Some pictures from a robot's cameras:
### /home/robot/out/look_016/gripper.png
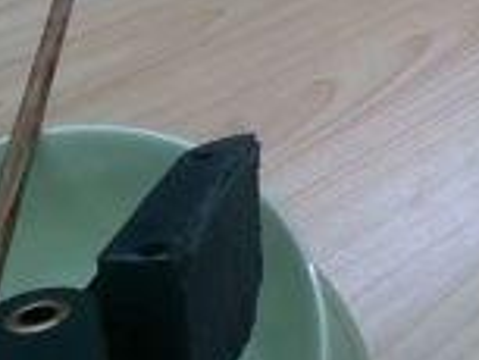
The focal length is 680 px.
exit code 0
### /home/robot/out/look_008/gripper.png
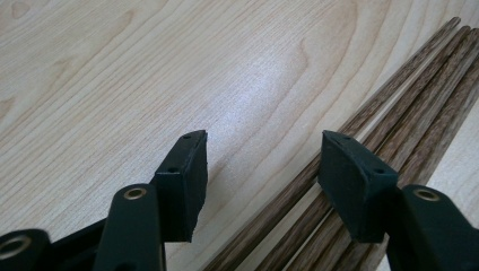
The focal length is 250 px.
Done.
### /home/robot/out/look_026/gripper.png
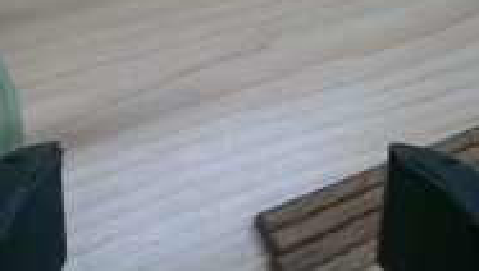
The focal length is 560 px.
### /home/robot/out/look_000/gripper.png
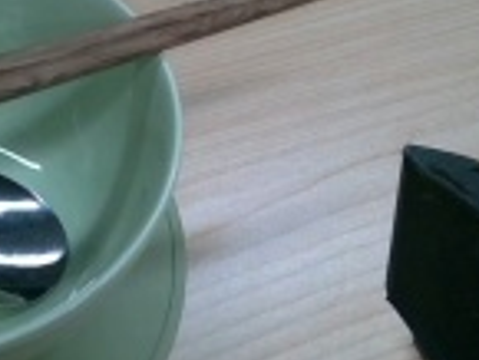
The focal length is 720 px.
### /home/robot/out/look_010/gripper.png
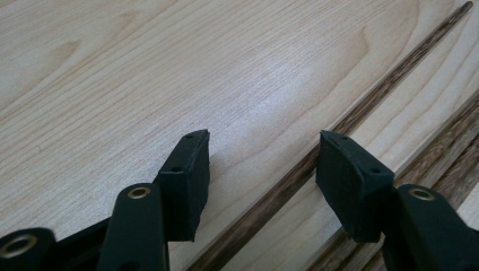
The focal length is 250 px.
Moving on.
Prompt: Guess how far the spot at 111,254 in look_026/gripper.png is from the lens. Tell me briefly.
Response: Close to 15.3 cm.

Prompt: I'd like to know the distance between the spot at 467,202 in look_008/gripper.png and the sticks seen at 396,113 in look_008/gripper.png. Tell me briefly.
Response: I'd say 4.8 cm.

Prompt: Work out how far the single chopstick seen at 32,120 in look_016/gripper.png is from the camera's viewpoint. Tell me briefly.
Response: Around 18.1 cm.

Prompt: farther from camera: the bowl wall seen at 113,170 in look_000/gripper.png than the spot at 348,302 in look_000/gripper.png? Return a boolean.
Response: False

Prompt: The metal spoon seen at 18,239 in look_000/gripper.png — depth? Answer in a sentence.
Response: The metal spoon seen at 18,239 in look_000/gripper.png sits about 18.5 cm away.

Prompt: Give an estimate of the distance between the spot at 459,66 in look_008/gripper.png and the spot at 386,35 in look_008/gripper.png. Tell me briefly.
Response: They're about 3.9 cm apart.

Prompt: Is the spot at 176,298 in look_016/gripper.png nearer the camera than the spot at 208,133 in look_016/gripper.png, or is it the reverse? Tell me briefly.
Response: The spot at 176,298 in look_016/gripper.png is nearer the lens.

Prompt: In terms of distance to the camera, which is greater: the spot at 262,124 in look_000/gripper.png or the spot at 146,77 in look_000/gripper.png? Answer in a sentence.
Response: The spot at 262,124 in look_000/gripper.png is the more distant one.

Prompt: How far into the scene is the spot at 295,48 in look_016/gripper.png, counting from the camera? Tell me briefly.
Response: It's about 28.8 cm away.

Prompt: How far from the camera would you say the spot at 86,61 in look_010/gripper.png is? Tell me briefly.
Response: Depth: 13.0 cm.

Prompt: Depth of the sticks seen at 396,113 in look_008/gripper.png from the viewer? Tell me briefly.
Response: Close to 12.0 cm.

